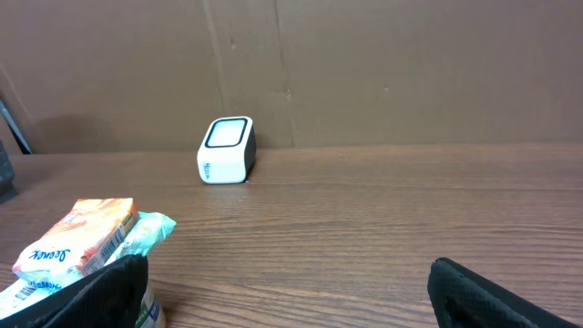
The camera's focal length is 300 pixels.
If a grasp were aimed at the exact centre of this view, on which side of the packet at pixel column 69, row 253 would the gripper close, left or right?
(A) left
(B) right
(B)

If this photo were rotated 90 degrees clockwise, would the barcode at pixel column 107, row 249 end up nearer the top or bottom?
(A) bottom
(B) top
(B)

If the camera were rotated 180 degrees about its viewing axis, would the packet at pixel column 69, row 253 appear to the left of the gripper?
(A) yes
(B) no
(B)

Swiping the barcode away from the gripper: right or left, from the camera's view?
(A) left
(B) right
(A)

